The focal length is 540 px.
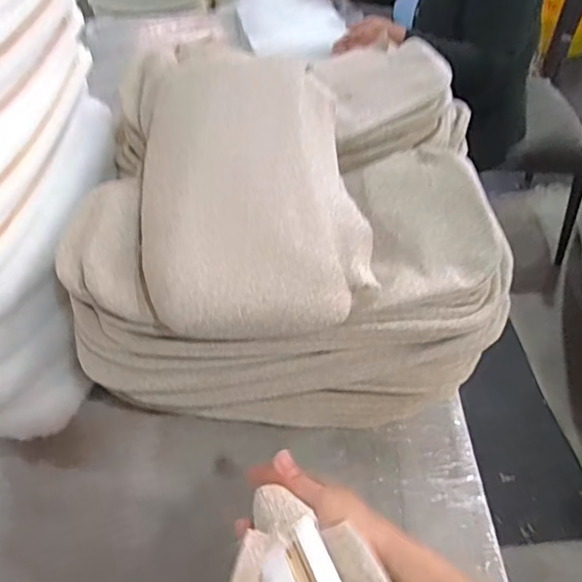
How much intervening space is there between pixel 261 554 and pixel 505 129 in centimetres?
142.4

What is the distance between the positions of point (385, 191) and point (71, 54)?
18.48 inches

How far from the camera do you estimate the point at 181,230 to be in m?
0.564

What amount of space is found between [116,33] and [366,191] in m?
1.316

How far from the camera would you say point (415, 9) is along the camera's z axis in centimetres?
142.3

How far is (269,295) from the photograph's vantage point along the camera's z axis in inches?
20.36

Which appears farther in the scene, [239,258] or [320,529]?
[239,258]

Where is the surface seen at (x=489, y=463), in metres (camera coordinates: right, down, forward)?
(0.512, 0.447, 1.400)

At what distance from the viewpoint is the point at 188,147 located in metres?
0.652

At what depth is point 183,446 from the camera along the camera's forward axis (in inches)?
28.09

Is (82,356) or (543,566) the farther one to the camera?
(543,566)

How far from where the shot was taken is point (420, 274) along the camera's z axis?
23.07 inches

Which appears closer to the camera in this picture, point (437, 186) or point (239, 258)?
point (239, 258)

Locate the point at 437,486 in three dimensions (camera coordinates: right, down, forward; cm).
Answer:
(17.9, 23.7, 65.8)

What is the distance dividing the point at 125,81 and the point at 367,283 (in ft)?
1.594

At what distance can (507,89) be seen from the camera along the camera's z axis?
4.614ft

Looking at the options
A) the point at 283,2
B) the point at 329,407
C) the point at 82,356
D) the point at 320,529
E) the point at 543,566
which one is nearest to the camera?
the point at 320,529

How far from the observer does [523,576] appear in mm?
1235

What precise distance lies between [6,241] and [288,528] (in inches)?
17.15

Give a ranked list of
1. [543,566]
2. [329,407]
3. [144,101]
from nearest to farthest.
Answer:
[329,407] → [144,101] → [543,566]

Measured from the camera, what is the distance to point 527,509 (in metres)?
1.322

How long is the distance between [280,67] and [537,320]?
1.350 m

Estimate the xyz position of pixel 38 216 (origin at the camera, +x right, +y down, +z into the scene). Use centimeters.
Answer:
(-30.7, -9.0, 65.8)
